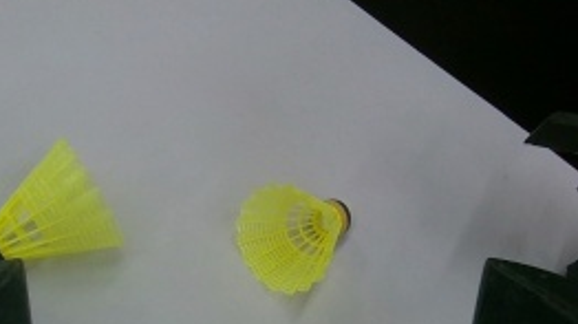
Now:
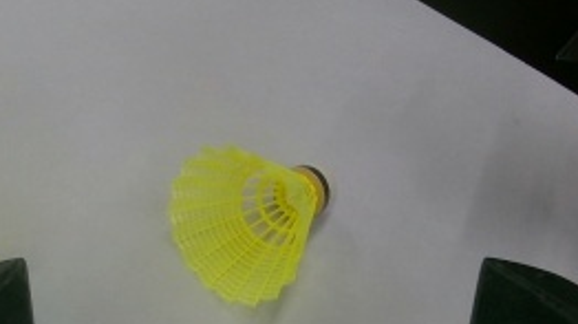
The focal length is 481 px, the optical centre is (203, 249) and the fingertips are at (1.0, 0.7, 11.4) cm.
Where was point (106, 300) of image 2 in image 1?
[190, 282]
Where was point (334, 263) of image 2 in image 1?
[350, 272]
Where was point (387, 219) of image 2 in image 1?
[393, 244]
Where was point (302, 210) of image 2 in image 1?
[330, 231]
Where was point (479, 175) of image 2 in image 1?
[470, 217]
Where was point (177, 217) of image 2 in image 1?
[242, 227]
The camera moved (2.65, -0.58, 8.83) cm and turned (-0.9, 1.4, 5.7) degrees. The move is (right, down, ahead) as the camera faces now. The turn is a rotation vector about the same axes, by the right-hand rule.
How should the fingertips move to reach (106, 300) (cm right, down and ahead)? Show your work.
Same point in image 1: (190, 282)
Lens distortion: small
With the camera's turn undone = (190, 282) rotated by (0.9, -1.4, -5.7) degrees = (181, 276)
Shift in x = 181 - 106 = 75 px
Pixels from centre = 181 - 203 = -22 px
Depth = (focal length * move right - pixels from centre * move ahead) / shift = (481 * 2.65 - (-22) * 8.83) / 75 = (1274.65 - (-194.26)) / 75 = 1468.91 / 75 = 19.6 cm
Right of the camera = (x - centre x) * depth / focal length = (106 - 203) * 19.6 / 481 = -4.0 cm
Down from the camera = (y - centre y) * depth / focal length = (300 - 249) * 19.6 / 481 = 2.1 cm
From the fingertips = (right, down, depth) - fingertips = (-4.0, 2.1, 19.6) - (1.0, 0.7, 11.4) = (-5.0, 1.4, 8.2) cm
If I closed now, would that point be between the fingertips? no
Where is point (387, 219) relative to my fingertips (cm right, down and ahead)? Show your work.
Same point in image 1: (393, 244)
Lens distortion: small
With the camera's turn undone = (393, 244) rotated by (0.9, -1.4, -5.7) degrees = (378, 218)
Shift in x = 378 - 387 = -9 px, too small to triangulate
Depth by eye ≈ 25.9 cm
Right of the camera = (x - centre x) * depth / focal length = (387 - 203) * 25.9 / 481 = 9.9 cm
Down from the camera = (y - centre y) * depth / focal length = (219 - 249) * 25.9 / 481 = -1.6 cm
From the fingertips = (right, down, depth) - fingertips = (9.9, -1.6, 25.9) - (1.0, 0.7, 11.4) = (8.9, -2.3, 14.5) cm
If I closed now, would that point be between the fingertips? no
